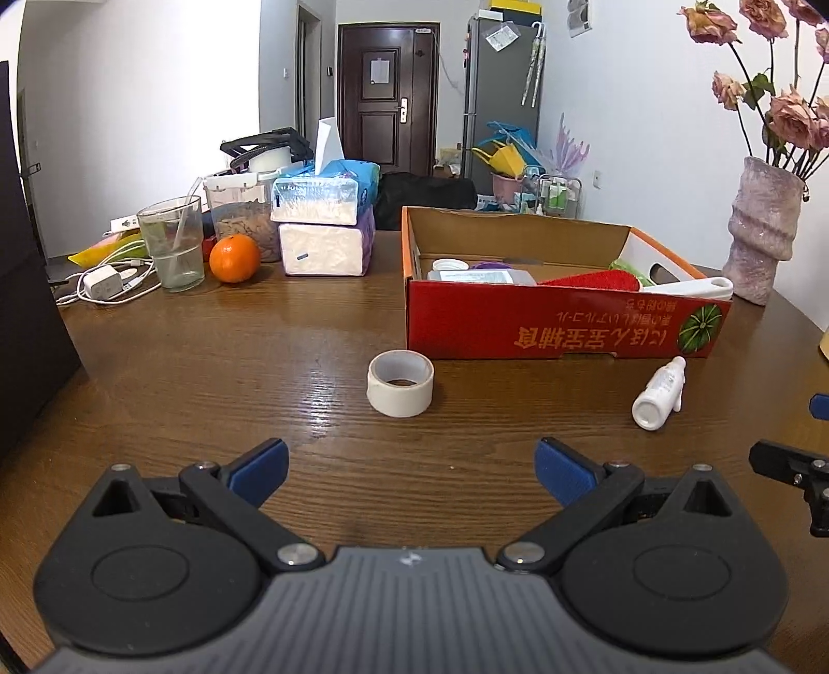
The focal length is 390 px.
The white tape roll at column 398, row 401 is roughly 43 millimetres across.
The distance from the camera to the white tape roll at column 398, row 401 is 251 millimetres.
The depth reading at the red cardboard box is 290 millimetres.
